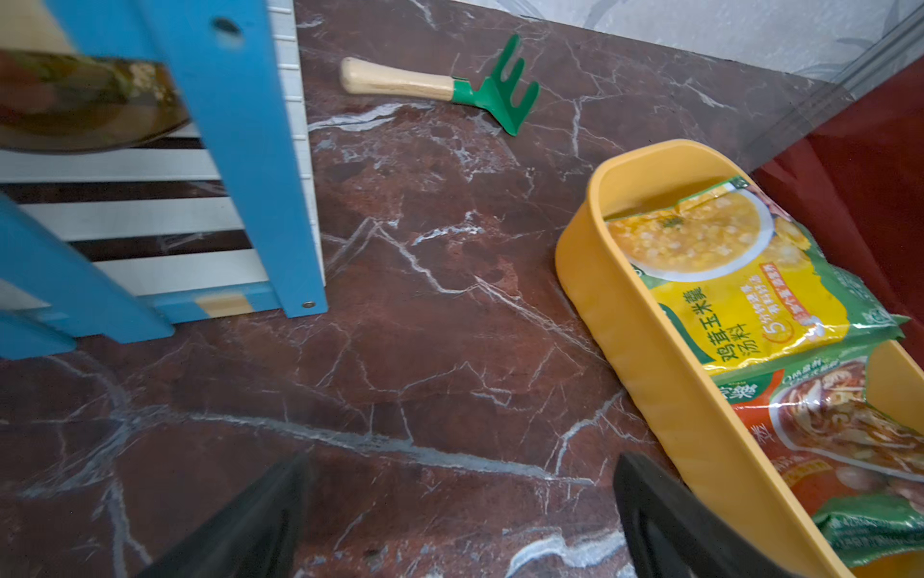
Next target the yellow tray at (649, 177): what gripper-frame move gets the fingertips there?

right: 5.7 inches; up: 1.8 inches; forward: 7.5 inches

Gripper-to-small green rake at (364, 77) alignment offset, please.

left: 2.8 inches; up: 4.3 inches

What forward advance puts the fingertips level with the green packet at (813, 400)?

4.0 inches

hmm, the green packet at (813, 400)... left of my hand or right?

right

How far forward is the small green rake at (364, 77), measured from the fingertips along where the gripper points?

8.5 inches

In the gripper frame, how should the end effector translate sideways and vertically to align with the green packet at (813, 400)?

right: 9.5 inches; down: 3.0 inches

